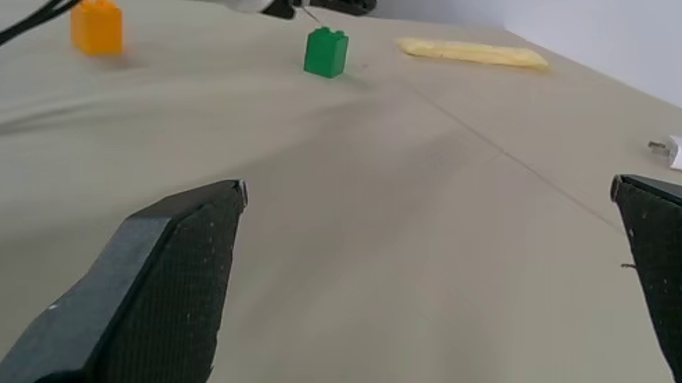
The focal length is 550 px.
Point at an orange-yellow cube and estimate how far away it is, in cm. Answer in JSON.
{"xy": [97, 20], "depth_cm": 43.7}
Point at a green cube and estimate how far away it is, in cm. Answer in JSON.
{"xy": [327, 47], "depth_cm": 51.9}
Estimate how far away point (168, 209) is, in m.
0.080
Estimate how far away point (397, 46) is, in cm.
69.3
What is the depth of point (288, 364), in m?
0.202
